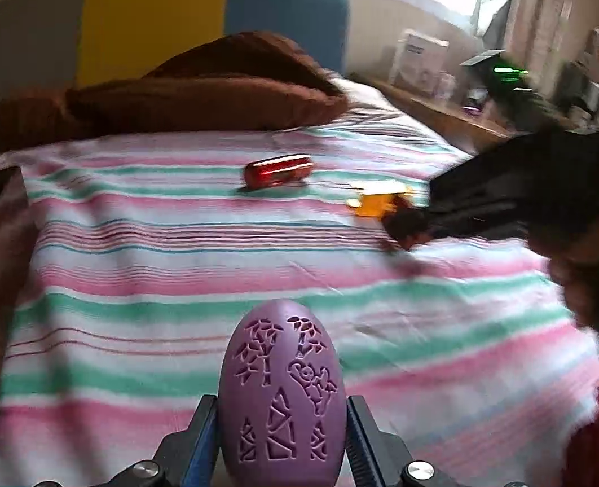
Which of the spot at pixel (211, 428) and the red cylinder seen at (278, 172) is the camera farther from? the red cylinder seen at (278, 172)
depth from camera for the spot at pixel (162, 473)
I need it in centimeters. 6.4 cm
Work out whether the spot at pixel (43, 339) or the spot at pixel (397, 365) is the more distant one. the spot at pixel (397, 365)
